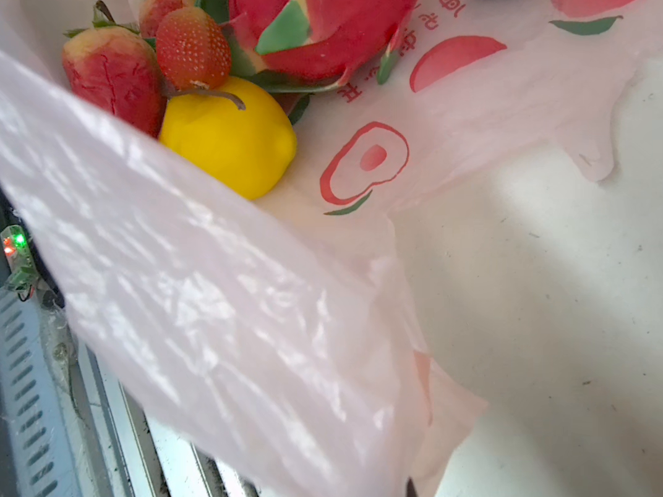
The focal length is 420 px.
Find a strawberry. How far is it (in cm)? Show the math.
Location: (191, 42)
Opposite edges: (156, 49), (229, 46)
Span in pixels = √((229 − 156)² + (49 − 46)²) = 73 px
Real span ≈ 3.5 cm
Depth = focal length × real span ÷ span in pixels = 420 × 3.5 ÷ 73 = 20.1 cm
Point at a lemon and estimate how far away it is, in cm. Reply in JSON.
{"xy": [240, 145], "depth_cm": 22.9}
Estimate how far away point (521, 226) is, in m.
0.22
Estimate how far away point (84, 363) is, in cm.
27.0
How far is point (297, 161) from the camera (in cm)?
26.9
